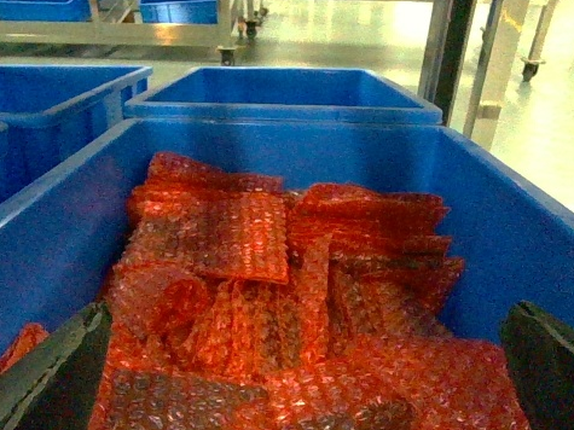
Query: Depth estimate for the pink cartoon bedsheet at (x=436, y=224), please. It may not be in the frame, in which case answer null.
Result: null
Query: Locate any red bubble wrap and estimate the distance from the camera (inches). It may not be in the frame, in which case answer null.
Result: (x=274, y=319), 13.3 in
